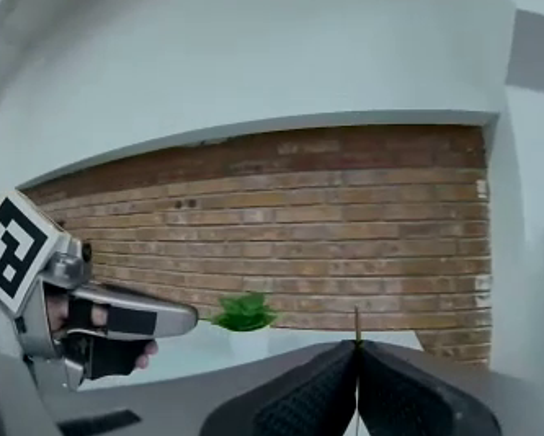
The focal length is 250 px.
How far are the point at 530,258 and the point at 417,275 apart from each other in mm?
332

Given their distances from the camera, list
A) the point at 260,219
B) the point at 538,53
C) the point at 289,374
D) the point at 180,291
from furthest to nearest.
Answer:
the point at 180,291 > the point at 260,219 > the point at 538,53 > the point at 289,374

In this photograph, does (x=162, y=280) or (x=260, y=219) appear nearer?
(x=260, y=219)

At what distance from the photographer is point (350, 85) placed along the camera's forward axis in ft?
2.10

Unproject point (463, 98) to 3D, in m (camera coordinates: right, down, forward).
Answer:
(0.499, -0.348, 0.504)

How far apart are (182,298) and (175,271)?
0.10m

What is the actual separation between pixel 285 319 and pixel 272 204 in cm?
38.4

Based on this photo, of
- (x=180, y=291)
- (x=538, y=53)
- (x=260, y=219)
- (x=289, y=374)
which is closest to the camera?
(x=289, y=374)

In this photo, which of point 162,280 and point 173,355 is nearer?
point 173,355

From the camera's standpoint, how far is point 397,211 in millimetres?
683

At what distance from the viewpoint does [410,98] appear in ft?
1.86

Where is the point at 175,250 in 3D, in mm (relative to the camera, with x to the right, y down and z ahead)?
(-382, 125, 1017)

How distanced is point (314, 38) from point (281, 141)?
359mm

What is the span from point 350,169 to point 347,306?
0.44 metres

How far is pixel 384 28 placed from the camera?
61.1cm

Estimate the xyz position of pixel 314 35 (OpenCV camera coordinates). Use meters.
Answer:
(0.096, -0.593, 0.703)

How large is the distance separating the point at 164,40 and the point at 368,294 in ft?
4.30

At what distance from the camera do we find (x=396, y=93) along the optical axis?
58.5cm

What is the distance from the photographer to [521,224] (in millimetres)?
388

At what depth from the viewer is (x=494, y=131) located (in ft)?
1.64

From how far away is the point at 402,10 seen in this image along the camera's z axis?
59.0cm

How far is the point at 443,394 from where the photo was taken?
0.05m

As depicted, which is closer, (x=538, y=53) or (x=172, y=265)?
(x=538, y=53)
